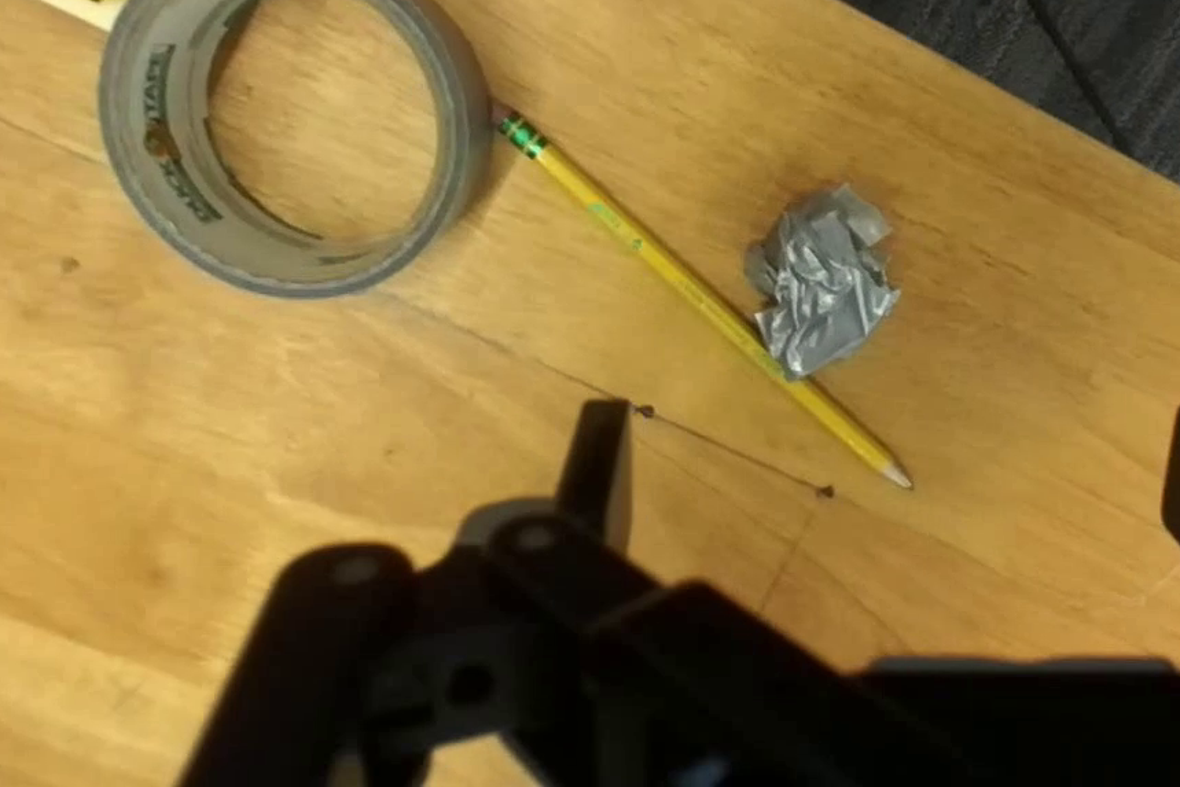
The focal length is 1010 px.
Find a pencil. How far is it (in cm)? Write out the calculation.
Position in the image: (528, 139)
Endpoints: (498, 112), (911, 488)
Size in the image = sqrt((911 - 498)**2 + (488 - 112)**2) = 559 px
Physical size ~ 18.1 cm
Distance from the camera = focal length * physical size / size in the image = 1010 * 18.1 / 559 = 32.7 cm
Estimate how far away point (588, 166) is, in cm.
30.8
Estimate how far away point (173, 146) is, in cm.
27.1
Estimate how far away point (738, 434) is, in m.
0.333
